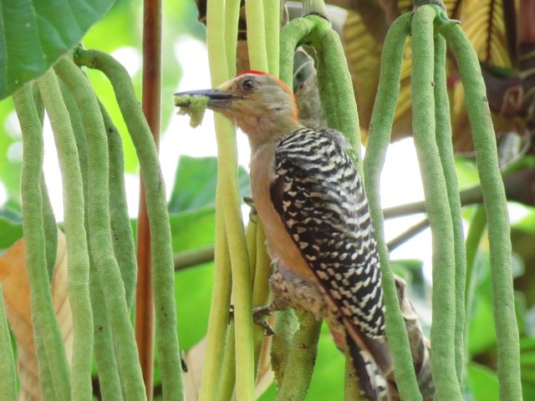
1. Find the true width of the woodpecker seen at (309, 214).
(1) 0.8 cm (2) 2.8 cm (3) 5.1 cm (4) 1.5 cm
(3) 5.1 cm
2. Need the woodpecker seen at (309, 214)'s length.
(1) 26.5 cm (2) 17.0 cm
(2) 17.0 cm
3. Camera distance of the woodpecker seen at (309, 214)?
(1) 70.3 cm (2) 42.8 cm
(1) 70.3 cm
